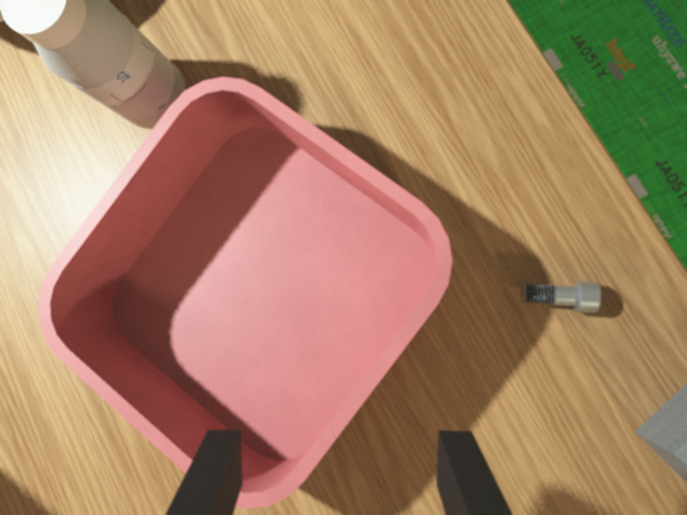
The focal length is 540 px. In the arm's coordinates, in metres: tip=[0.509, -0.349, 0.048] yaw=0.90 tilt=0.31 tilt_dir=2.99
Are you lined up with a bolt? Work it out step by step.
Bolt: pixel (565, 295)
Where the gripper would land: (375, 396)
Gap right in the image ≈ 0.094 m
Gap up in the image ≈ 0.053 m
Image right, in the arm's axes = (cos(yaw), sin(yaw)) = (cos(0.90), sin(0.90)) = (0.622, 0.783)
Image up, in the arm's axes = (-sin(yaw), cos(yaw)) = (-0.783, 0.622)
Move = gap right * image right + gap up * image up = 0.094 * (0.622, 0.783) + 0.053 * (-0.783, 0.622) = (0.017, 0.107) m
New position = tip + move = (0.509, -0.349) + (0.017, 0.107) = (0.526, -0.242) m
Length of the move = sqrt(0.017^2 + 0.107^2) = 0.108 m
Lined up (within 0.02 m)? 0.108 >= 0.02, so no
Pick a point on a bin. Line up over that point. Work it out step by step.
Bin: pixel (244, 284)
Where the gripper would land: (375, 396)
Gap right in the image ≈ -0.072 m
Gap up in the image ≈ 0.058 m
Image right, in the arm's axes = (cos(yaw), sin(yaw)) = (cos(0.90), sin(0.90)) = (0.622, 0.783)
Image up, in the arm's axes = (-sin(yaw), cos(yaw)) = (-0.783, 0.622)
Move = gap right * image right + gap up * image up = -0.072 * (0.622, 0.783) + 0.058 * (-0.783, 0.622) = (-0.090, -0.020) m
New position = tip + move = (0.509, -0.349) + (-0.090, -0.020) = (0.419, -0.369) m
Length of the move = sqrt((-0.090)^2 + (-0.020)^2) = 0.092 m
Already lined up (within 0.02 m)? 0.092 >= 0.02, so no
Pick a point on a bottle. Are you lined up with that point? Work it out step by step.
Bottle: pixel (100, 55)
Where the gripper would land: (375, 396)
Gap right in the image ≈ -0.118 m
Gap up in the image ≈ 0.159 m
Image right, in the arm's axes = (cos(yaw), sin(yaw)) = (cos(0.90), sin(0.90)) = (0.622, 0.783)
Image up, in the arm's axes = (-sin(yaw), cos(yaw)) = (-0.783, 0.622)
Move = gap right * image right + gap up * image up = -0.118 * (0.622, 0.783) + 0.159 * (-0.783, 0.622) = (-0.198, 0.007) m
New position = tip + move = (0.509, -0.349) + (-0.198, 0.007) = (0.311, -0.342) m
Length of the move = sqrt((-0.198)^2 + 0.007^2) = 0.198 m
Lined up (within 0.02 m)? 0.198 >= 0.02, so no
